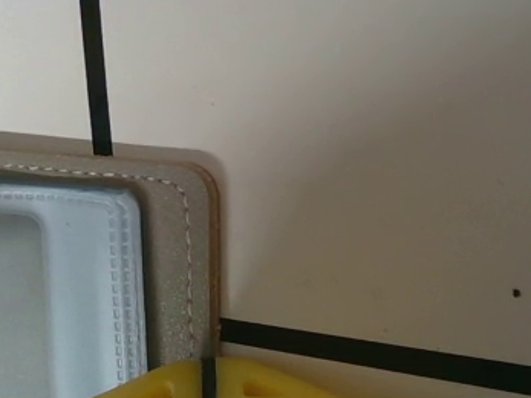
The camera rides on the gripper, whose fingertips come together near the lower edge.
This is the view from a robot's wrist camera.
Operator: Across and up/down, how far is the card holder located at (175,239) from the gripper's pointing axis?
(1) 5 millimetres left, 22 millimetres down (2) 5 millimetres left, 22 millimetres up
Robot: (2)
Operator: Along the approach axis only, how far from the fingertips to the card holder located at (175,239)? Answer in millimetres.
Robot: 10 millimetres
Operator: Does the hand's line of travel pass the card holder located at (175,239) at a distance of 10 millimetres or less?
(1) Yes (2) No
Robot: (2)
